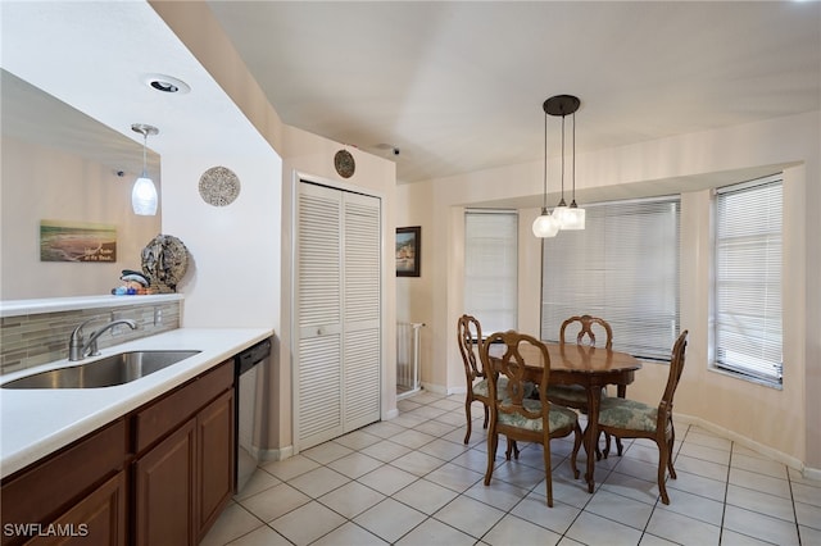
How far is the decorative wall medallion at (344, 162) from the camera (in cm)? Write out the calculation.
Edges: (344, 149), (344, 178)
Actual size ~ 23.8 cm
Size in pixels = 178 - 149 = 29 px
Focal length ~ 390 px
Distance from the camera = focal length * actual size / size in pixels = 390 * 23.8 / 29 = 320.1 cm
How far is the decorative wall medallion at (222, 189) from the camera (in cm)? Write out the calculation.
Edges: (197, 186), (241, 186)
Actual size ~ 30.9 cm
Size in pixels = 241 - 197 = 44 px
Distance from the camera = focal length * actual size / size in pixels = 390 * 30.9 / 44 = 273.9 cm
